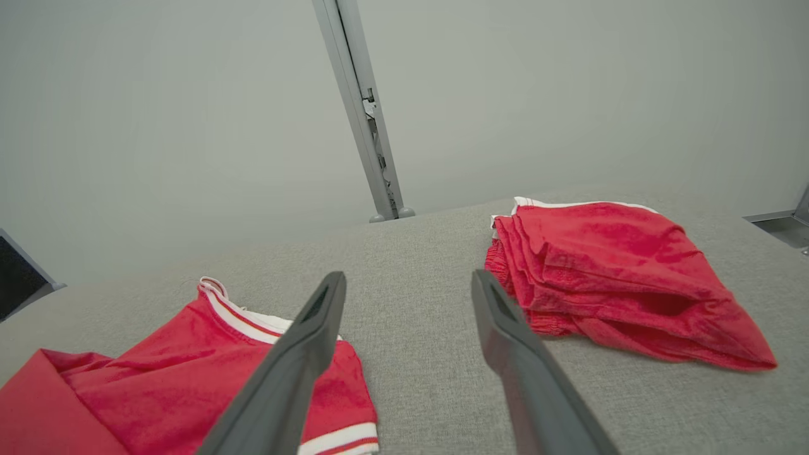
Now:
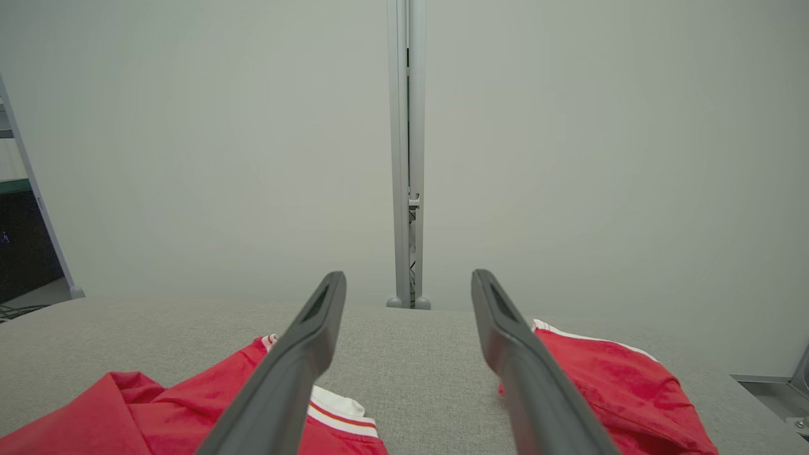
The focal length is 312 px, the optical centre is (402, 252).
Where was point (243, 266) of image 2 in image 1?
[212, 220]
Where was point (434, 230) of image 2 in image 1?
[400, 132]
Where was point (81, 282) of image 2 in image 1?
[60, 279]
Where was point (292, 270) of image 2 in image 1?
[263, 211]
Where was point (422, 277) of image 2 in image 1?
[399, 189]
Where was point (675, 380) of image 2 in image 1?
[679, 229]
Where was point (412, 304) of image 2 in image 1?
[395, 218]
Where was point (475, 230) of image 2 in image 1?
[445, 120]
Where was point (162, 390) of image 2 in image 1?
[110, 360]
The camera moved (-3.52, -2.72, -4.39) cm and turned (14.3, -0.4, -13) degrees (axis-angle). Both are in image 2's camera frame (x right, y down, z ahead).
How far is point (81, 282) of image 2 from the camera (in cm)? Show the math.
Same point in image 1: (60, 279)
Lens distortion: too large to triangulate
Depth ≈ 87.9 cm
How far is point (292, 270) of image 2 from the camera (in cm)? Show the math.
Same point in image 1: (263, 211)
Lens distortion: small
Corrected for the turn = (263, 211) rotated by (-14.3, 0.4, 13) degrees = (271, 259)
Shift in x = 271 - 292 = -21 px
Pixels from centre = 271 - 402 = -131 px
Depth = (focal length · move right - pixels from centre · move ahead) / shift = (312 · (-3.52) - (-131) · (-4.39)) / (-21) = (-1098.24 - 575.09) / (-21) = -1673.33 / (-21) = 79.7 cm
